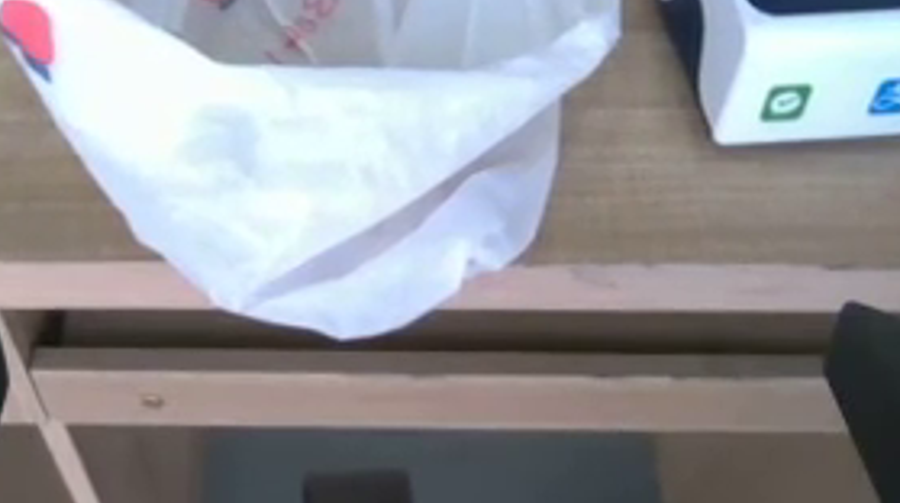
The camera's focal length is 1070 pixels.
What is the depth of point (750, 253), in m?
0.418
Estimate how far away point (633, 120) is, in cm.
45.6
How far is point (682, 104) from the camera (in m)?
0.461
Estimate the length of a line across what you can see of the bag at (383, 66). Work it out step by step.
True span: about 22.0 cm
Endpoints: (27, 66), (595, 66)
Span in pixels = 595 - 27 = 568 px
